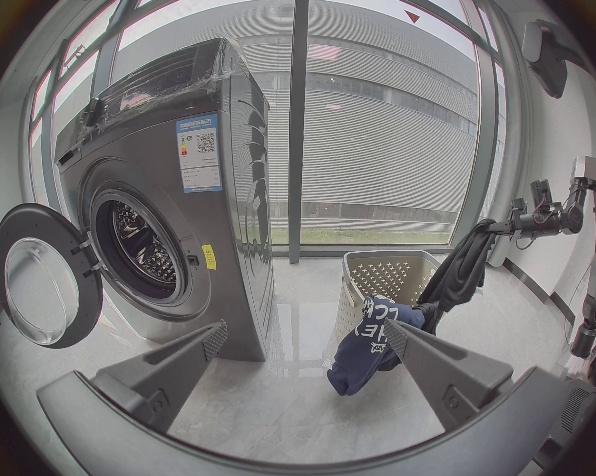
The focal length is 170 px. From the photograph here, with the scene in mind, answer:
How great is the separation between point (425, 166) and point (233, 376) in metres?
1.570

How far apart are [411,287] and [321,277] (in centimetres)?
49.8

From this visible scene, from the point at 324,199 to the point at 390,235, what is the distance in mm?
608

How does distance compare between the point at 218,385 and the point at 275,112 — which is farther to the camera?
the point at 275,112

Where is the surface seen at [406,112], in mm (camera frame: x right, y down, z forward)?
(663, -780, 762)

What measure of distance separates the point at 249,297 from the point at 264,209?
0.284 m

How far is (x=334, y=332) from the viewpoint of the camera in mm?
640

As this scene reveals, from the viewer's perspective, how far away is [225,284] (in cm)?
32.0

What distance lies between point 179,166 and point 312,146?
0.850m

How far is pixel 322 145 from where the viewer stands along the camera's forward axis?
896mm

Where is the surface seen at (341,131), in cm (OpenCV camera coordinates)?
(24.9, -61.8, 85.3)

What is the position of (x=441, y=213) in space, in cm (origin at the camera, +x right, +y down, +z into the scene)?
(120.7, -21.0, 112.3)

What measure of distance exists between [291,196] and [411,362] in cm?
87.0

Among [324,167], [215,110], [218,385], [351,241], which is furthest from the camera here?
[351,241]

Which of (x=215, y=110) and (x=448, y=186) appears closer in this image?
(x=215, y=110)

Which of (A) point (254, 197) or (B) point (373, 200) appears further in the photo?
(B) point (373, 200)

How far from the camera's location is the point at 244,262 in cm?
32.3

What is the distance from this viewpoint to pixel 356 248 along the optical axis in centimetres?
117.1

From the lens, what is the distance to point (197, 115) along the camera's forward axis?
0.179 meters

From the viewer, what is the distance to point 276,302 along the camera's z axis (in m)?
0.790

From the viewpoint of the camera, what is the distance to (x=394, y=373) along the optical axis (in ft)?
1.480

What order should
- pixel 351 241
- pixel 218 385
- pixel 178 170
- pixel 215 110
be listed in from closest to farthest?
pixel 215 110, pixel 178 170, pixel 218 385, pixel 351 241

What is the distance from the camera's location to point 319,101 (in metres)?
0.771
